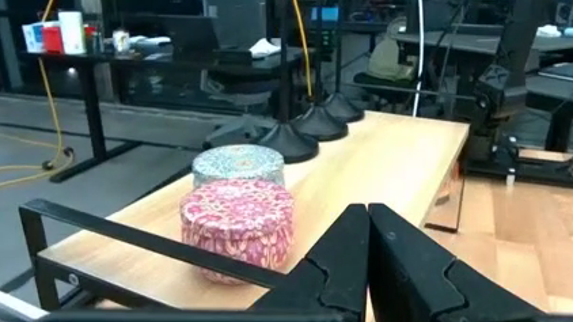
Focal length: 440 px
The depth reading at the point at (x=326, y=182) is 1.2 ft.
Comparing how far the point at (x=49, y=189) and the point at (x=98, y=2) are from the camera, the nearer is the point at (x=49, y=189).
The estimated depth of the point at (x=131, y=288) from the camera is 0.8 ft.
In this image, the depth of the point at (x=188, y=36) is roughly 7.9 ft.
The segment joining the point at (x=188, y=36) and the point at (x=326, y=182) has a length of 7.3 ft.
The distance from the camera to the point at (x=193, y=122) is 12.2 ft.
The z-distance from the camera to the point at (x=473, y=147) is 2.4 ft.
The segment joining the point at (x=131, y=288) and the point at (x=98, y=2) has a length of 13.4 ft.
